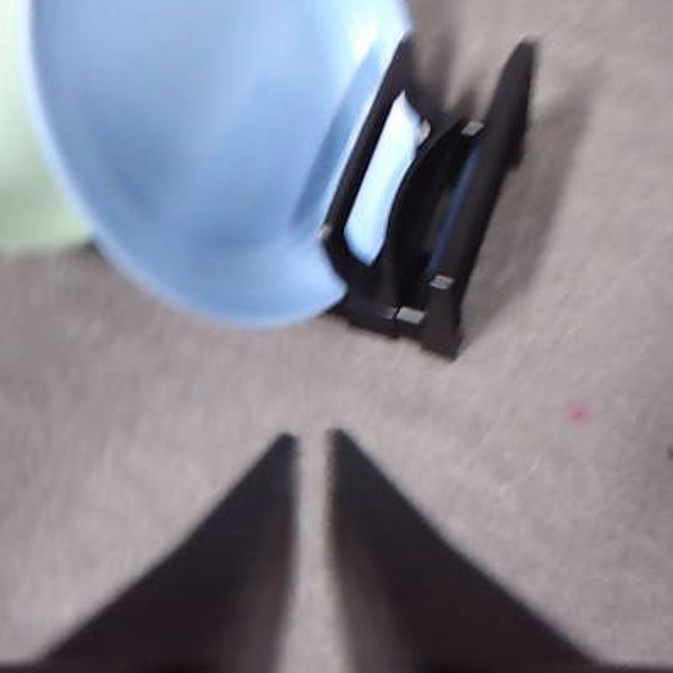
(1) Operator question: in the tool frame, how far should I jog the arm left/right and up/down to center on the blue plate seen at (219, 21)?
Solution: Left by 3.9 cm / up by 5.5 cm.
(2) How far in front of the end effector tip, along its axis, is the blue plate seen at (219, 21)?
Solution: About 23.7 cm.
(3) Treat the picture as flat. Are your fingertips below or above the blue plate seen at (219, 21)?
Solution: Below.
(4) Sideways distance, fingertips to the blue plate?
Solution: Left by 3.9 cm.
